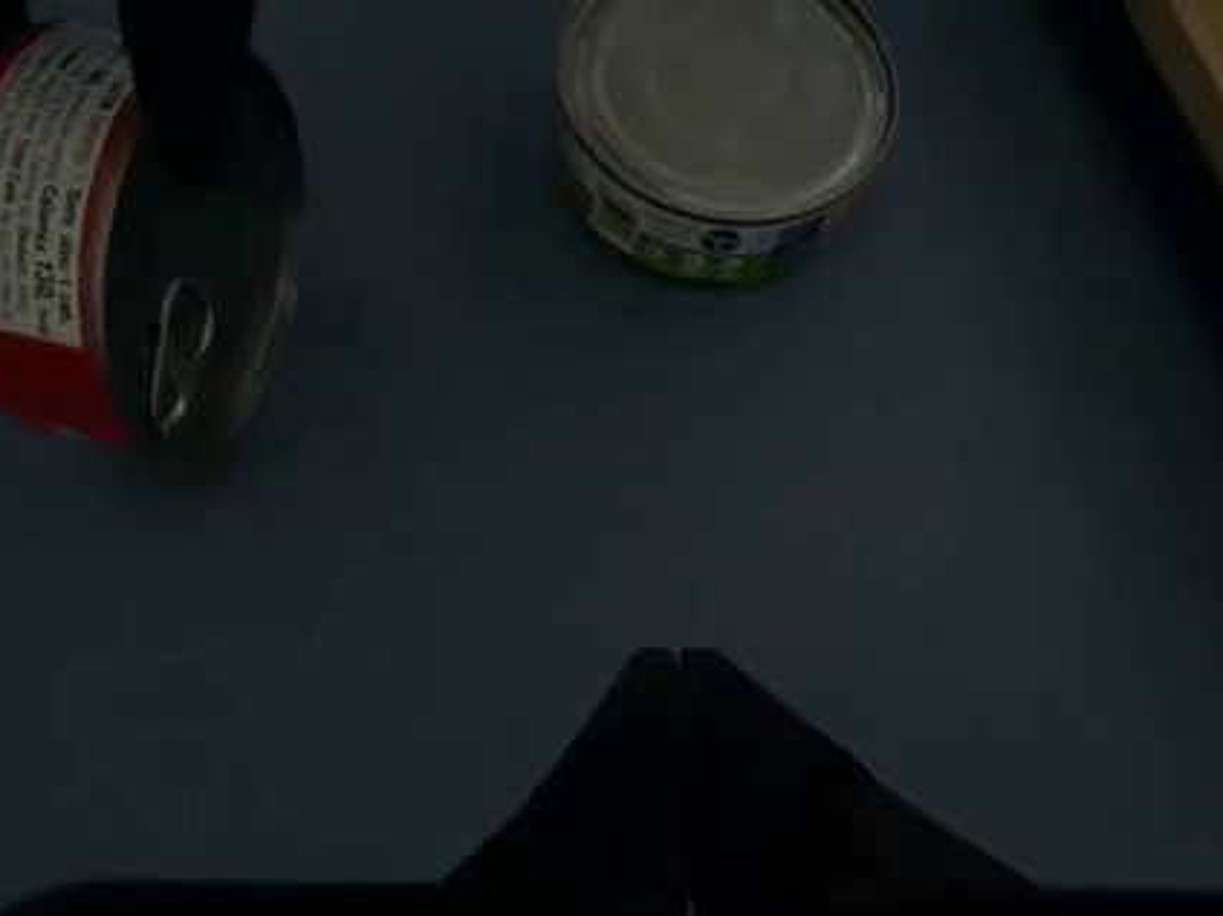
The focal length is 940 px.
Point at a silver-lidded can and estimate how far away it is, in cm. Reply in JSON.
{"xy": [727, 91], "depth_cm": 23.7}
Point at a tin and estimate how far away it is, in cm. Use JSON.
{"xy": [117, 275], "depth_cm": 16.8}
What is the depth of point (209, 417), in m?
0.21
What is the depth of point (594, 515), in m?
0.23
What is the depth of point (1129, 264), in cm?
26.6
